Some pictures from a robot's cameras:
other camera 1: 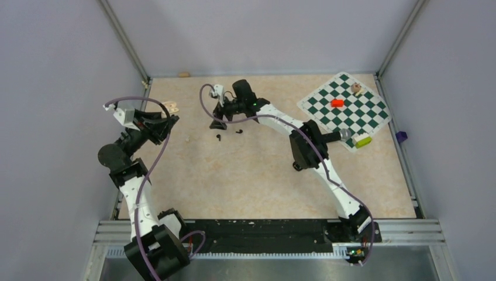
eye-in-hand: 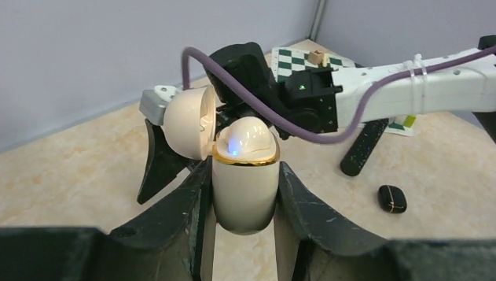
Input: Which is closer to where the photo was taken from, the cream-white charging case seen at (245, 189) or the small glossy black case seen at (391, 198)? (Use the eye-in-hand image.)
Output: cream-white charging case
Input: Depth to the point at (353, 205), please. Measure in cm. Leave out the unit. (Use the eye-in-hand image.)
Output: 58.9
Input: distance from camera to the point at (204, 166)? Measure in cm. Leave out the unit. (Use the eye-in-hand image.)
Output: 13.3
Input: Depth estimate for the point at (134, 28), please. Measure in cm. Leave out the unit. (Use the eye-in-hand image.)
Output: 65.2
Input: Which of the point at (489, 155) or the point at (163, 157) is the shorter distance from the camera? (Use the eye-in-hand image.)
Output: point at (163, 157)
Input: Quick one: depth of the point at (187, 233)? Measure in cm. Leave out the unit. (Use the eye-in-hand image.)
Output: 7.7
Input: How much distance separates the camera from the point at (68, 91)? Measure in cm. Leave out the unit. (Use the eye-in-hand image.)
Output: 62.5
